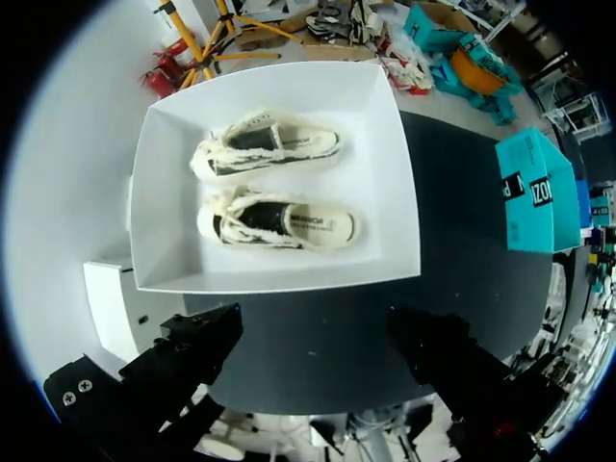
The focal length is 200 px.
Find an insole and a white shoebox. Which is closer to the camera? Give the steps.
Insole: pixel (323, 225), depth ≈ 31.0 cm
White shoebox: pixel (345, 95), depth ≈ 28.2 cm
Depths: 28.2 < 31.0
Closer: white shoebox
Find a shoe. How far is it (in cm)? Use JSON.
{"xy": [246, 218], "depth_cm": 28.2}
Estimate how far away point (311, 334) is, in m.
0.35
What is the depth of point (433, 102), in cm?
108.2
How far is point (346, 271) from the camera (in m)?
0.28
